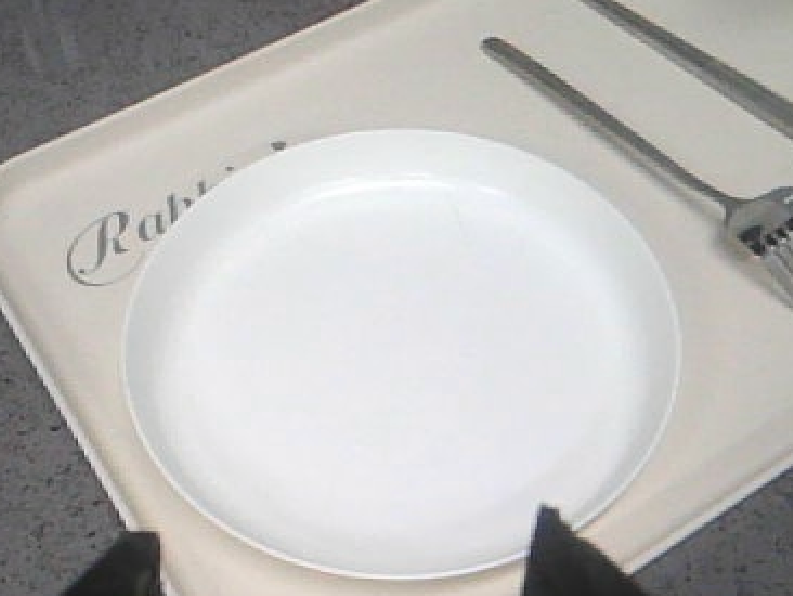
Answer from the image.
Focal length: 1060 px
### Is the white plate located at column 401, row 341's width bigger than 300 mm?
no

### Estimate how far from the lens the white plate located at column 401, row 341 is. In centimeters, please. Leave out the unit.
36.9

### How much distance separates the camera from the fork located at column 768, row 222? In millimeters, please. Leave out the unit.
381

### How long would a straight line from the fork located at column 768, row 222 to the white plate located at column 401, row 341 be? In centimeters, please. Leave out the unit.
13.8

